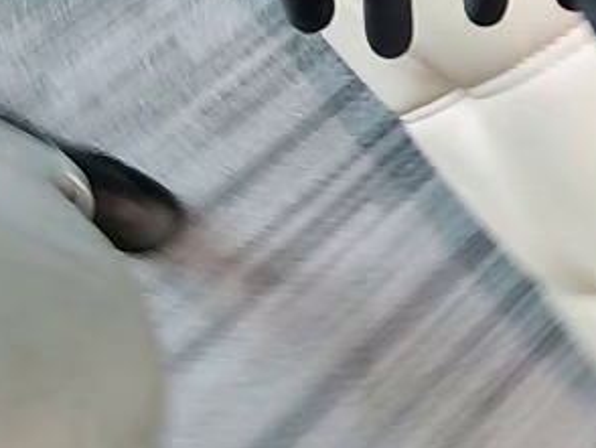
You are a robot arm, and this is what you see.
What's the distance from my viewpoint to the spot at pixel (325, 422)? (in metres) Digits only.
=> 0.629
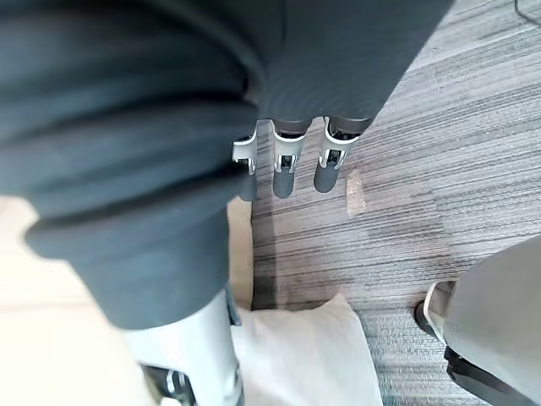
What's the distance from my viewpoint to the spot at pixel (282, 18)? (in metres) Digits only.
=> 0.051
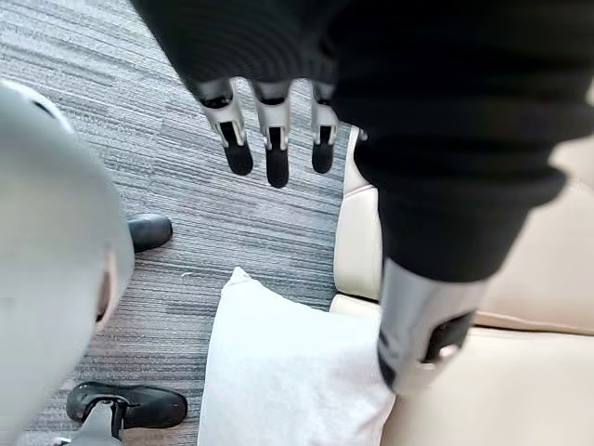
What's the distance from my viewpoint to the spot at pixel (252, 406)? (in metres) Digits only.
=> 0.352
